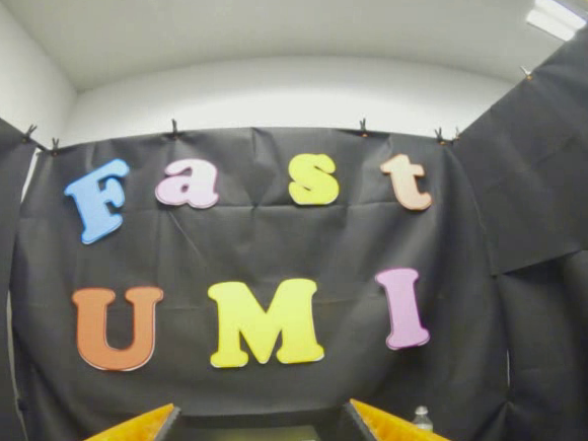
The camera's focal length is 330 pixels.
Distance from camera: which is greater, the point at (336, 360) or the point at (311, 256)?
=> The point at (311, 256)
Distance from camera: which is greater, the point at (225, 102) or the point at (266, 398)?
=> The point at (225, 102)
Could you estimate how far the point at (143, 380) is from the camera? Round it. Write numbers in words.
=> Seventy-nine centimetres
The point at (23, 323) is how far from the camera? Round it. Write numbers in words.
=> Seventy-nine centimetres
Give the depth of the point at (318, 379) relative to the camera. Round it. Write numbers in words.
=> Eighty-six centimetres
